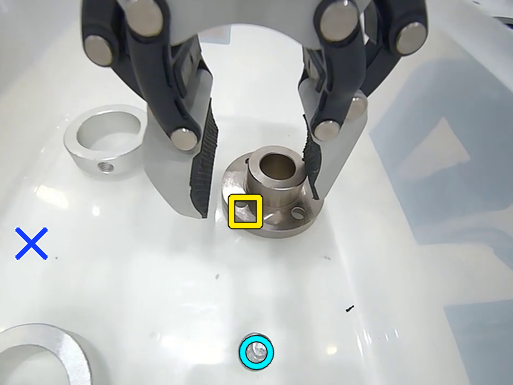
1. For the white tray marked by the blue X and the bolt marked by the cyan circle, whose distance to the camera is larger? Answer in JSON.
{"answer": "white tray"}
